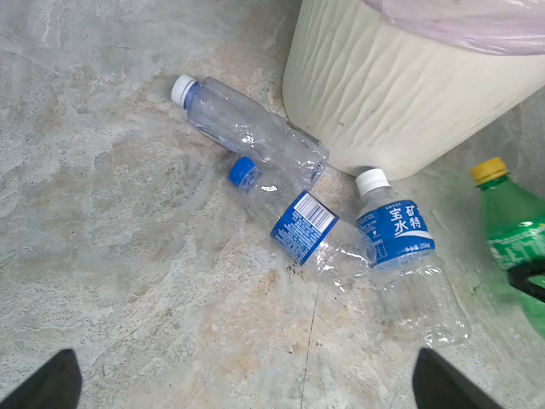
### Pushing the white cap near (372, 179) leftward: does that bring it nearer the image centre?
yes

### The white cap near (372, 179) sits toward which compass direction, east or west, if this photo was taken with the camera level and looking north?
east

